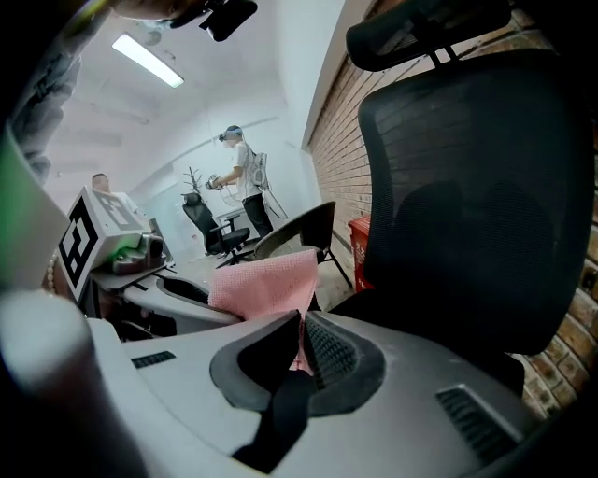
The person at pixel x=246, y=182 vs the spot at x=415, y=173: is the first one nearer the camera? no
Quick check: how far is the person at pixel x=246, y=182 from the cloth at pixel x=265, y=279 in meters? 1.65 metres
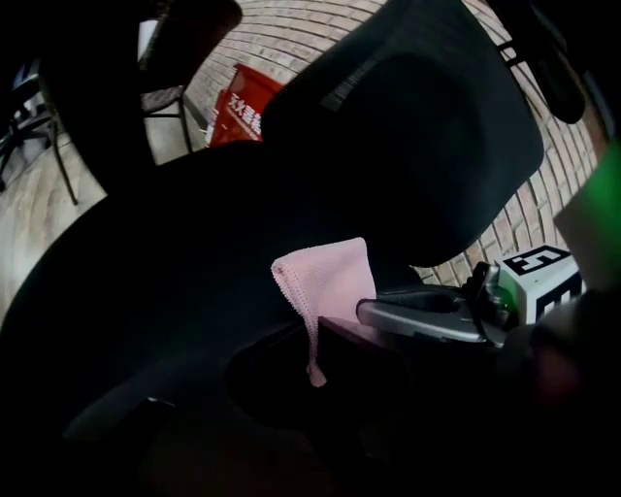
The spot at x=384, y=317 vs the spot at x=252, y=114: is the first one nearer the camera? yes
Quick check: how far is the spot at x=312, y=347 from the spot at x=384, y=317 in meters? 0.06 metres
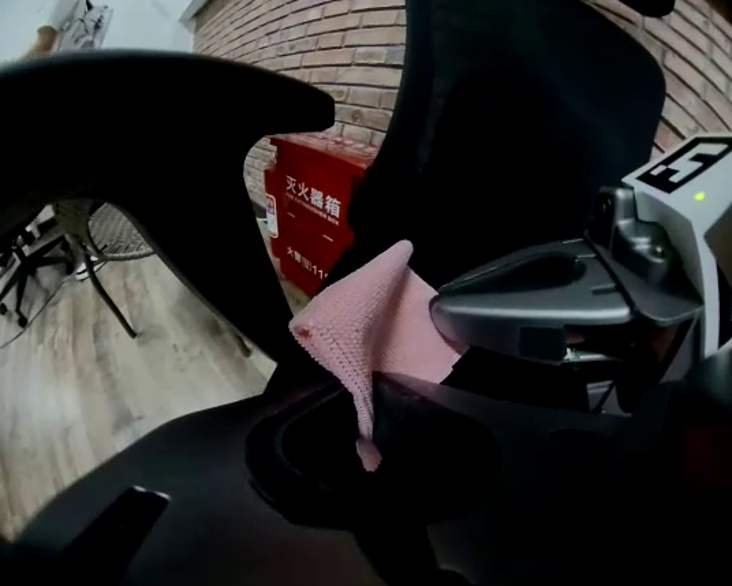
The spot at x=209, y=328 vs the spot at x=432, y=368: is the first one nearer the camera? no
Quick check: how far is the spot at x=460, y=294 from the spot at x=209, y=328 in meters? 0.79 metres
